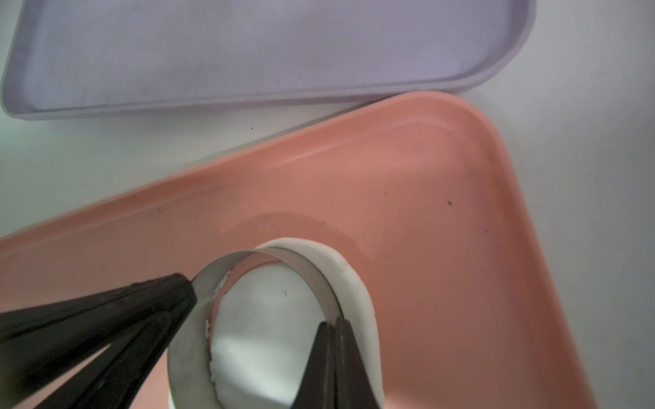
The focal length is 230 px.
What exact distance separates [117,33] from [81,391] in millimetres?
216

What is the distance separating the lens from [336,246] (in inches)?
4.41

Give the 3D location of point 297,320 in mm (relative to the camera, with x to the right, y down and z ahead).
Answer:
(-15, 52, 109)

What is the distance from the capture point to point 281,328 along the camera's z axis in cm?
11.0

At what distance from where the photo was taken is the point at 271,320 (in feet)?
0.365

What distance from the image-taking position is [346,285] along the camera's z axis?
107 millimetres

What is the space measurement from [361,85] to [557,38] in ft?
0.285

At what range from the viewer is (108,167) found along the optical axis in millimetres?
159

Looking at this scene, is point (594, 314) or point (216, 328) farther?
point (216, 328)

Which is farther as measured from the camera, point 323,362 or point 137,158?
point 137,158

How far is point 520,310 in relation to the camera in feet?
0.304

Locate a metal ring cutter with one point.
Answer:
[187, 354]

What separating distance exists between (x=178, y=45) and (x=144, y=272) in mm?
141

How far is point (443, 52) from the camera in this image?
0.111 metres

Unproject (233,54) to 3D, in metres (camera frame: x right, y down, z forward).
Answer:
(-0.060, -0.087, 0.143)

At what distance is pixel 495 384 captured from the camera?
0.092 meters

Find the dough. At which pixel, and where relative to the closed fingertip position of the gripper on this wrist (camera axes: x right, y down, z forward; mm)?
(354, 283), offset (11, -16, 12)

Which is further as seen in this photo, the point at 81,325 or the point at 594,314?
the point at 594,314
